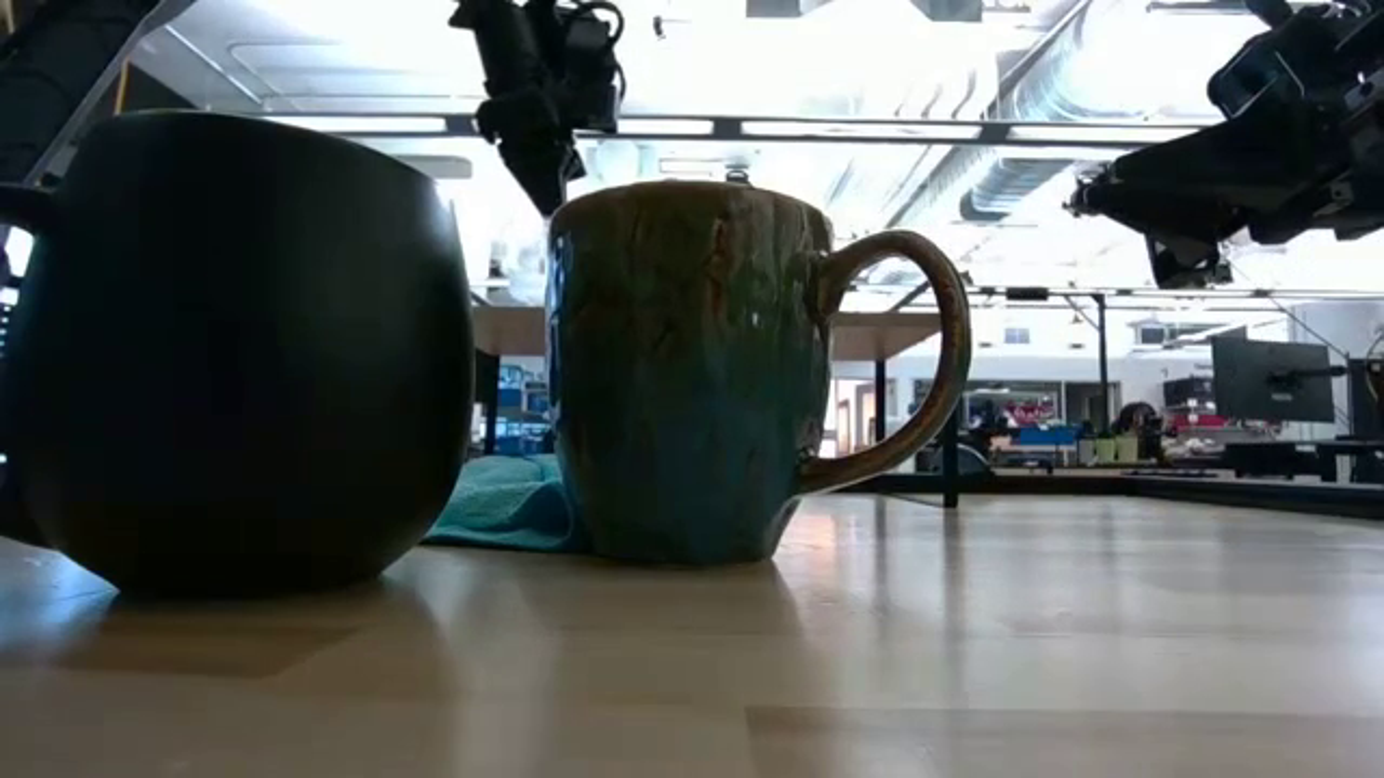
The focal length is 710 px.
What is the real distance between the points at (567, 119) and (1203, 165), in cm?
49.7
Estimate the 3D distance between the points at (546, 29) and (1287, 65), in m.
0.56
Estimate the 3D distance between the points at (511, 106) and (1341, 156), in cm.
51.8
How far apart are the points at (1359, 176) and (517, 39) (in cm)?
59.0
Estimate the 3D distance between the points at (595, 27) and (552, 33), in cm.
4.9
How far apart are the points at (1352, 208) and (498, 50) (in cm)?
61.0
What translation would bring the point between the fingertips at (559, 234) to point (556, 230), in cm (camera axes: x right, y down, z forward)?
-0.1, -0.3, -0.5
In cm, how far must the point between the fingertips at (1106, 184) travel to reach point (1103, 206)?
1.5
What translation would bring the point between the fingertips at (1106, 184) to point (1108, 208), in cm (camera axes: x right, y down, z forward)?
0.8, 1.0, 1.1
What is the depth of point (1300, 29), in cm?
37.2
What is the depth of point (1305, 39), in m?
0.37
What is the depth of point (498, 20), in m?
0.62
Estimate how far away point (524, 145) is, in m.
0.62
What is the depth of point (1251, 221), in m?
0.39
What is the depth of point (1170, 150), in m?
0.36
